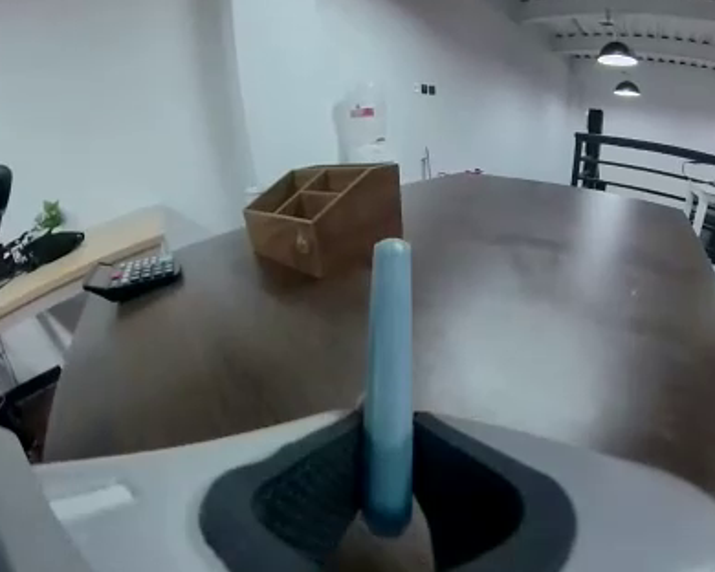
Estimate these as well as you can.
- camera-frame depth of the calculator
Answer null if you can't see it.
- 35.9 cm
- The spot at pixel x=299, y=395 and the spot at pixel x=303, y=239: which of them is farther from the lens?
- the spot at pixel x=303, y=239
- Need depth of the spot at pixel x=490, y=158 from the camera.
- 310.2 cm
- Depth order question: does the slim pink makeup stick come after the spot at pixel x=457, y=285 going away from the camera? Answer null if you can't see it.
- null
